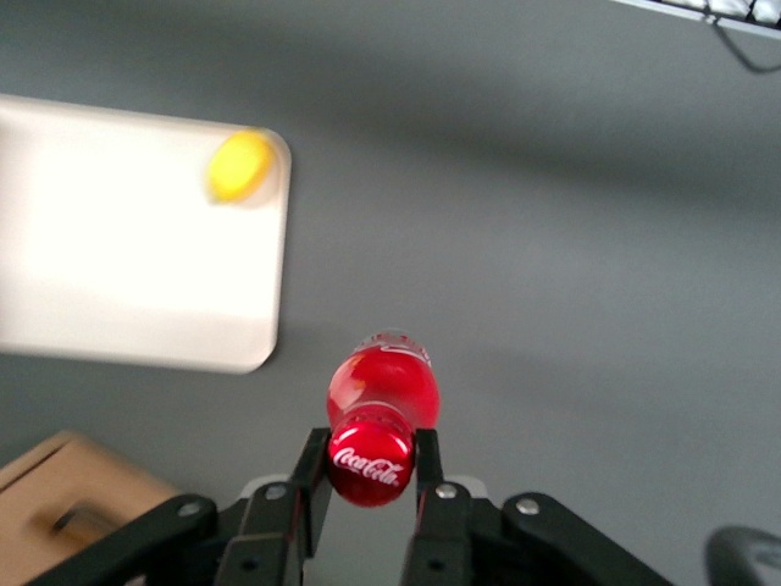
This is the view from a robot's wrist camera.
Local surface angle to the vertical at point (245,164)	87°
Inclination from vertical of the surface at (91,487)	1°
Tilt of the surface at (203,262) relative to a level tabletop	0°
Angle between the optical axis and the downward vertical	9°
